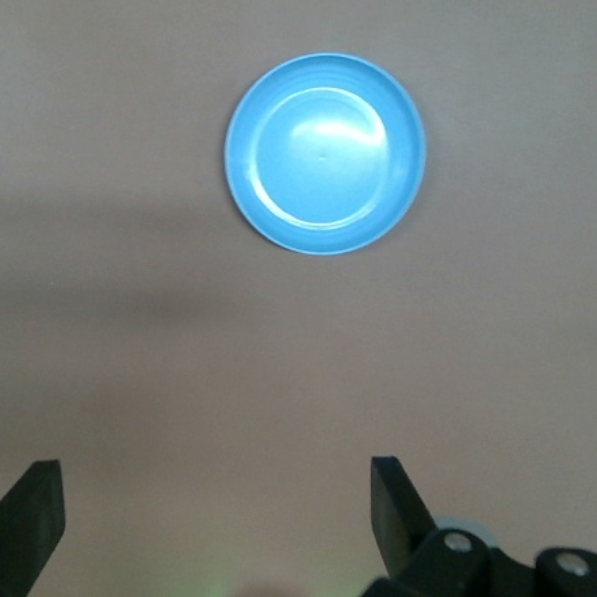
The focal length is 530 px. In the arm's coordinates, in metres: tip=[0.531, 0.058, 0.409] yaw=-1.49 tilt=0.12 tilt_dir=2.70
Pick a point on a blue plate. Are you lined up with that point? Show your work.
Blue plate: pixel (325, 153)
Spot straight below the gripper: (262, 245)
Error right in the picture ≈ 0.066 m
Error up in the picture ≈ 0.096 m
Picture right, in the arm's axes = (cos(yaw), sin(yaw)) = (cos(-1.49), sin(-1.49)) = (0.081, -0.997)
Picture up, in the arm's axes = (-sin(yaw), cos(yaw)) = (0.997, 0.081)
Move = error right × picture right + error up × picture up = 0.066 × (0.081, -0.997) + 0.096 × (0.997, 0.081) = (0.101, -0.058) m
New position = tip + move = (0.531, 0.058) + (0.101, -0.058) = (0.632, 0.000) m
Length of the move = √(0.101² + (-0.058)²) = 0.116 m
Lined up (within 0.02 m)? 0.116 ≥ 0.02, so no
